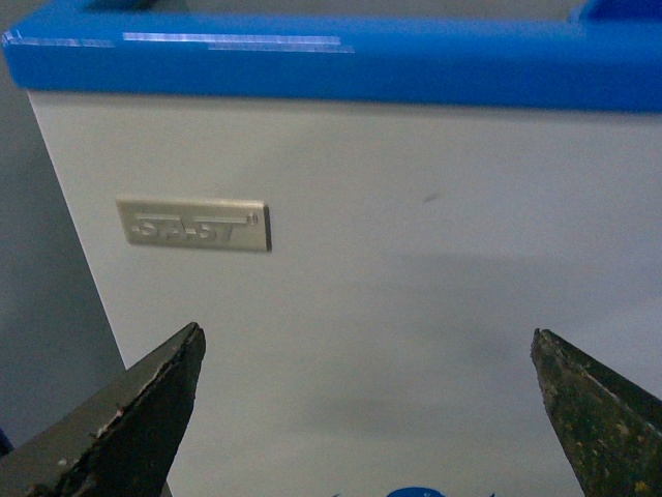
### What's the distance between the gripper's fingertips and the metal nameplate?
14.4 centimeters

